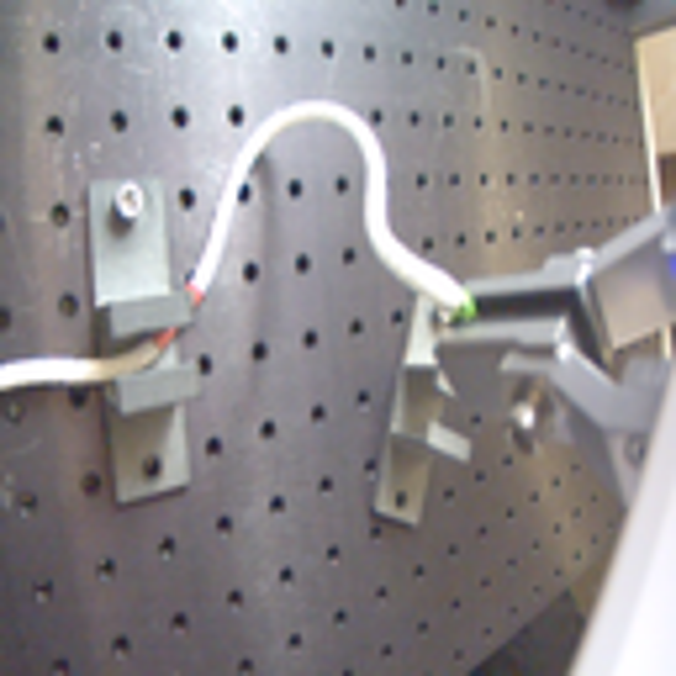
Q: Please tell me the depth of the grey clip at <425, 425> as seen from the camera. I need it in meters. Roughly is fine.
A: 0.27 m
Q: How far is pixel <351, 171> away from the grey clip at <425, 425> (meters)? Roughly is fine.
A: 0.10 m
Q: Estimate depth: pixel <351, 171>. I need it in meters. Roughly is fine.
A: 0.25 m
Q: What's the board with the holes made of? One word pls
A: Metal
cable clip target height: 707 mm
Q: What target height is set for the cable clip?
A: The cable clip's target height is 707 mm.
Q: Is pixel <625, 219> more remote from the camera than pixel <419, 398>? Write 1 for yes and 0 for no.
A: 1
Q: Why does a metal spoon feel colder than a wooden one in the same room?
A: Metal conducts heat away from your hand faster than wood does.
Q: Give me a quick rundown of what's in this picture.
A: A gripper holds a white cable with coloured marks near grey brackets on a perforated metal board.
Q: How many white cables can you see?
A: Just one
